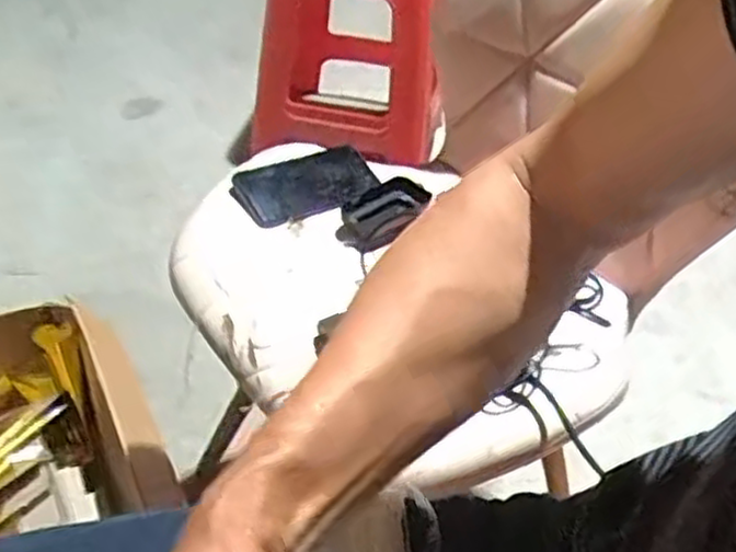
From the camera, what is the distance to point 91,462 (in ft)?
3.608

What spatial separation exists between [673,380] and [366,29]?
1.005m

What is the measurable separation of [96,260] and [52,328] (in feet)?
1.465

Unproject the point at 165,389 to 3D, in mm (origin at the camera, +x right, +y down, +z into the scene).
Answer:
(-332, 186, 1334)

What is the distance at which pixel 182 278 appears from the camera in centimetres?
77.6

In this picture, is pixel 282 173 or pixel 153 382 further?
pixel 153 382

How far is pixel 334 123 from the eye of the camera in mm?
1671

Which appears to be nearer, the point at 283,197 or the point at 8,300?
the point at 283,197

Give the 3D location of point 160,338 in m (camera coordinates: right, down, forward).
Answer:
(-0.339, 0.103, 1.327)

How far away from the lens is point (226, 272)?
0.788m

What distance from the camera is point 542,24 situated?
83.4 centimetres

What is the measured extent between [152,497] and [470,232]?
89.3cm

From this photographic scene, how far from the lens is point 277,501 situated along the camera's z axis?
1.012ft

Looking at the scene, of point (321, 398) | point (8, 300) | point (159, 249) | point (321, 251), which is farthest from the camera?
point (159, 249)

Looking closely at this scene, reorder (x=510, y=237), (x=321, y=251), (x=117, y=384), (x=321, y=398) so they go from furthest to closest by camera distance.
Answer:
(x=117, y=384) > (x=321, y=251) > (x=510, y=237) > (x=321, y=398)

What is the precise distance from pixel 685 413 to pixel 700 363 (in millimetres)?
86

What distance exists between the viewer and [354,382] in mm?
344

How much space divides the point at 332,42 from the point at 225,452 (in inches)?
39.36

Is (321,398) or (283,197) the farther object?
(283,197)

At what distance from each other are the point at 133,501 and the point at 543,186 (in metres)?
0.920

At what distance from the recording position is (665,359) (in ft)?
4.285

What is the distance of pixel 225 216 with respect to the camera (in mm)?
843

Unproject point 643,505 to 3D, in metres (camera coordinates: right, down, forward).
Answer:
(0.129, 0.108, 0.384)
